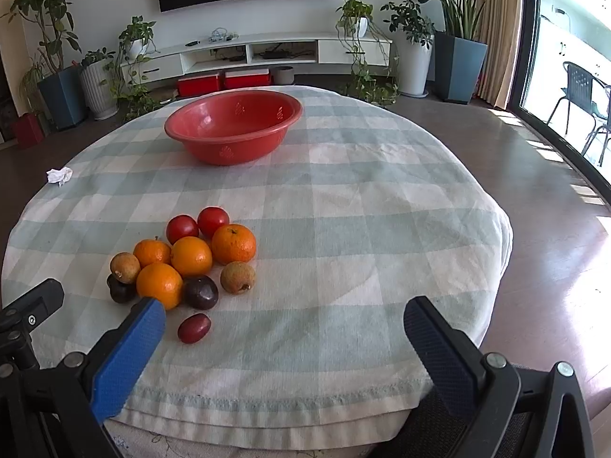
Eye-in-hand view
Need the farther of the cloth at (365,215) and the red perforated bowl from the camera. Tell me briefly. Answer: The red perforated bowl is the more distant one.
Set the gripper width for the brown-green fruit at (239,277): how wide is it? Tell me briefly. Answer: Roughly 2.8 cm.
Which is more close to camera, the brown-green fruit at (239,277) or the white tissue? Tell me briefly. Answer: That's the brown-green fruit.
